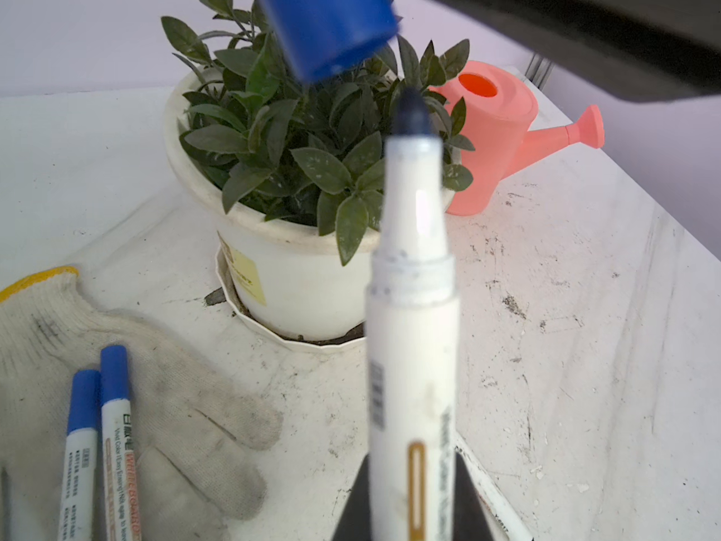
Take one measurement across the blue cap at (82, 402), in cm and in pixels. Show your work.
Physical size ≈ 3.3 cm
Opposite edges: (82, 428), (84, 369)
Size in pixels = sqrt((84 - 82)^2 + (428 - 369)^2) = 59 px
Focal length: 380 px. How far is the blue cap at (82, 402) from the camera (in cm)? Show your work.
Distance = focal length * physical size / size in pixels = 380 * 3.3 / 59 = 21.3 cm
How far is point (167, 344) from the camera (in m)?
0.260
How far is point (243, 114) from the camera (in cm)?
16.7
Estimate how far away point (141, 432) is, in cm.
22.8
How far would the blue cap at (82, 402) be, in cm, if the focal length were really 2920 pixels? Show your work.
Distance = focal length * physical size / size in pixels = 2920 * 3.3 / 59 = 163.3 cm
